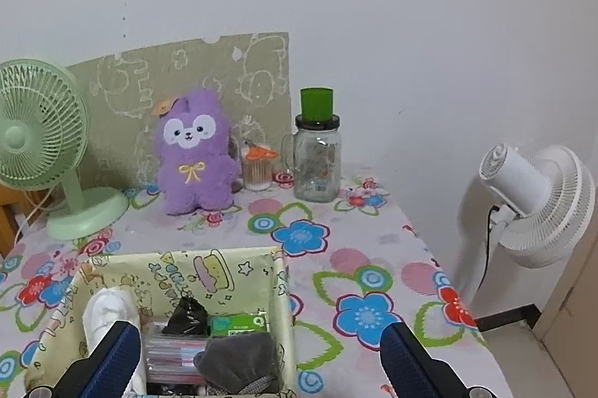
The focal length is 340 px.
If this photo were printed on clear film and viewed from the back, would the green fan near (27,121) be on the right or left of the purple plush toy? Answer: right
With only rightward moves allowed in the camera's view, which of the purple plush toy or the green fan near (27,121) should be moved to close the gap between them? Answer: the green fan
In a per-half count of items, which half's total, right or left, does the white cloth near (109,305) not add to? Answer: right
